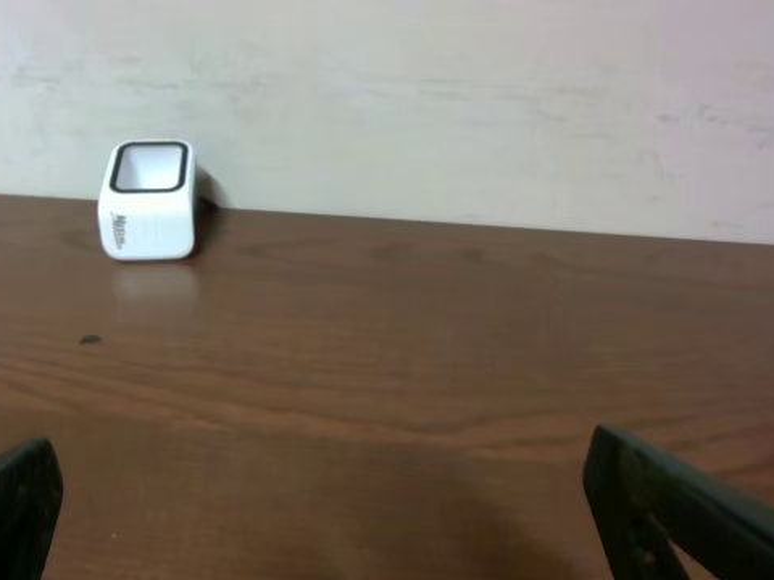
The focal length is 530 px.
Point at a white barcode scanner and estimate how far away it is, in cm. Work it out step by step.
Pixel: (149, 200)
Endpoints: (99, 200), (195, 200)
Apparent size = 195 − 99 = 96 px
Physical size ≈ 8.7 cm
Depth = focal length × physical size ÷ apparent size = 530 × 8.7 ÷ 96 = 48.0 cm
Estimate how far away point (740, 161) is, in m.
0.530
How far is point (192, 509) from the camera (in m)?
0.273
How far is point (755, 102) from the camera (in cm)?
50.2
